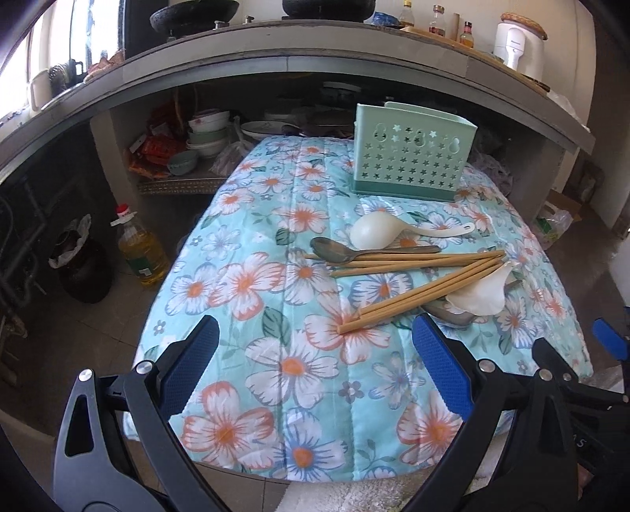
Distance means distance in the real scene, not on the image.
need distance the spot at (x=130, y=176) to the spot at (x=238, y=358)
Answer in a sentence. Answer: The straight-line distance between the spot at (x=130, y=176) and the spot at (x=238, y=358) is 79 centimetres.
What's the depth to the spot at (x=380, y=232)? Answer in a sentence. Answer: Looking through the camera, the spot at (x=380, y=232) is about 26 centimetres away.
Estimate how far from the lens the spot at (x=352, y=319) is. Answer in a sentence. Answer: In camera coordinates, the spot at (x=352, y=319) has a depth of 20 centimetres.
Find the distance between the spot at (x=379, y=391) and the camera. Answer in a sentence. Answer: In this image, the depth of the spot at (x=379, y=391) is roughly 15 centimetres.
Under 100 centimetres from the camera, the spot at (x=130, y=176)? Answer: yep
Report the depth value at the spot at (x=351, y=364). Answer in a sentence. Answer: The range from the camera to the spot at (x=351, y=364) is 17 centimetres.
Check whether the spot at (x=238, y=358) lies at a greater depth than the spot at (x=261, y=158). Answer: nope
